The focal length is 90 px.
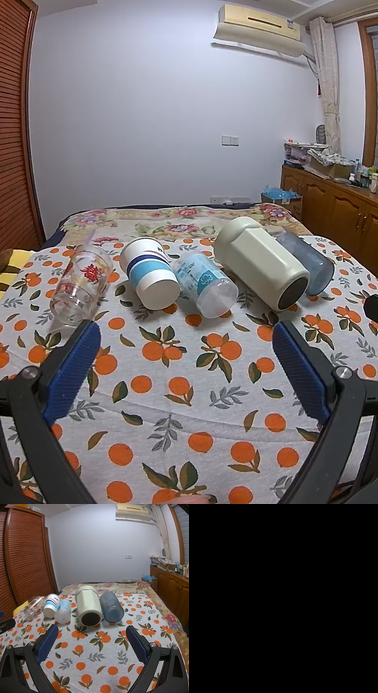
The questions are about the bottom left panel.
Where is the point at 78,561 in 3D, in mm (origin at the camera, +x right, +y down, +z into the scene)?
(-403, -932, 2074)

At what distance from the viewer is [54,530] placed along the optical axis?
168.3 cm

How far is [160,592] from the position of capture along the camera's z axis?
58.89 inches

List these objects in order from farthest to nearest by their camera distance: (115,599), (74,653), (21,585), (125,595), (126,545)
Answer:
(126,545)
(21,585)
(125,595)
(115,599)
(74,653)

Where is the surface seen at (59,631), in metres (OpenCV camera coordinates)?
(-0.111, 0.104, 0.251)

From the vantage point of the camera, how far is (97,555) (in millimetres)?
1959

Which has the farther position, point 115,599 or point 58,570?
point 58,570

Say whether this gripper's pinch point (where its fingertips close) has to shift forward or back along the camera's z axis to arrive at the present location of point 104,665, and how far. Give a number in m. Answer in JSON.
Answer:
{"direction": "forward", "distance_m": 0.023}

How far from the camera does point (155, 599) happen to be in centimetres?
83.2

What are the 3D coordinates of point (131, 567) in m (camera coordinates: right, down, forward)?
(0.918, -0.771, 1.972)

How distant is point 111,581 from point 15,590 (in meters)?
2.034

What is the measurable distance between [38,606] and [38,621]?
7.6 centimetres

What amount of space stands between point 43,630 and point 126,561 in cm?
217.1

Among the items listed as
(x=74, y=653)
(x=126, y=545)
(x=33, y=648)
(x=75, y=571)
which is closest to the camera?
(x=33, y=648)

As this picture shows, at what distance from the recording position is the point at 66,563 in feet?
6.965

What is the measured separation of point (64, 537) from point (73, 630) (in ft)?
7.701

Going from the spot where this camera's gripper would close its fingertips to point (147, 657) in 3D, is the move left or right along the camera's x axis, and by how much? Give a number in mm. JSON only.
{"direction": "right", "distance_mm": 49}

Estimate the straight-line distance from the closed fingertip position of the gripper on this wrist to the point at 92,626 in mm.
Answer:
144

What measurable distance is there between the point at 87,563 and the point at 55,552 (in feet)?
3.003

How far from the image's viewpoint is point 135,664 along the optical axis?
0.138 metres

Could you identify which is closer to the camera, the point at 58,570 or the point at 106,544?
the point at 106,544

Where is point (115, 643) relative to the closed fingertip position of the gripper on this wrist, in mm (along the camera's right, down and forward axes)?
(55, 74, 71)

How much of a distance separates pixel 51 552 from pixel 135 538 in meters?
2.190

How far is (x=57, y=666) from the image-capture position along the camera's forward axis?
0.482 feet

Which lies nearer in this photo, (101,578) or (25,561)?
(25,561)

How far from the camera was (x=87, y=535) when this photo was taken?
1.739 metres

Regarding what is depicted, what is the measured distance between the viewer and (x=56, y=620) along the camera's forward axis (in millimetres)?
274
